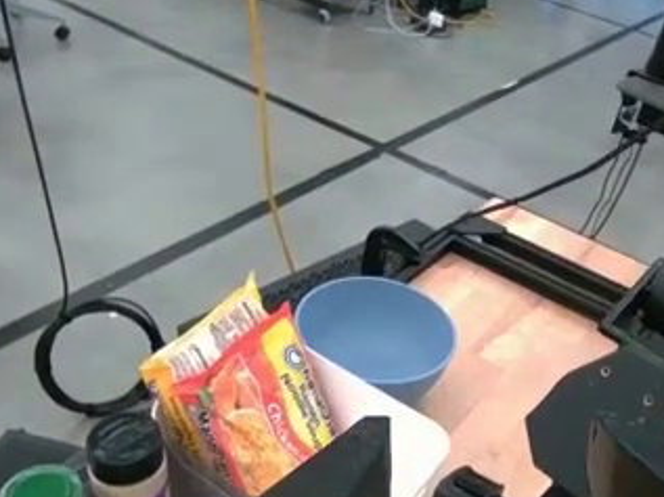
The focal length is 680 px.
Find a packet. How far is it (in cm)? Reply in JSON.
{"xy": [252, 405], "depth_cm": 49.0}
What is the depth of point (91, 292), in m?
1.941
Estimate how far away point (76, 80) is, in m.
2.981
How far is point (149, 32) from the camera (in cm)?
354.6
